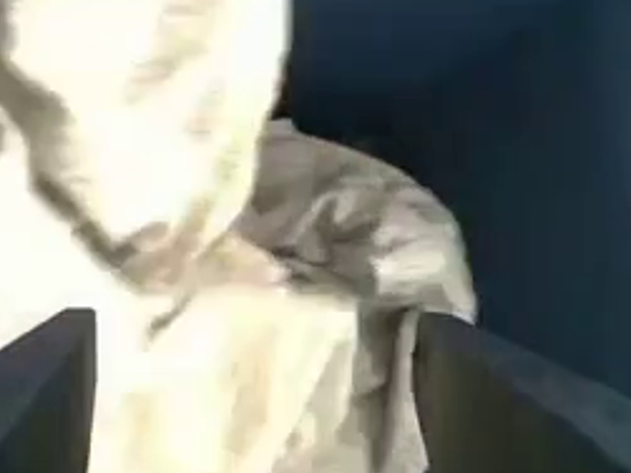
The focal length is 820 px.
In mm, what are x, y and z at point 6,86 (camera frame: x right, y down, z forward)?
(-73, -36, 184)

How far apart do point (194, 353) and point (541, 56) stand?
149 millimetres

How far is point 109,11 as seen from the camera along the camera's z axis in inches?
7.61

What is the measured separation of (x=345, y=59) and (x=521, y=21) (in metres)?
0.055

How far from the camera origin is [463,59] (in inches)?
11.38

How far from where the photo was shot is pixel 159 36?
20.1cm

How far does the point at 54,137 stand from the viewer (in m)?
0.183

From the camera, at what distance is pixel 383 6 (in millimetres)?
249

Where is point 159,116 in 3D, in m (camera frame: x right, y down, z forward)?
(-0.039, -0.030, 0.198)

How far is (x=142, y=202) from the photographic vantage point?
0.193 m

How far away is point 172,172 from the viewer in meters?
0.199

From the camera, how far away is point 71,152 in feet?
0.603

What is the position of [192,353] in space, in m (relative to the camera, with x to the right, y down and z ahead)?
(-0.031, 0.029, 0.204)

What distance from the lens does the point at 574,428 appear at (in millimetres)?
75
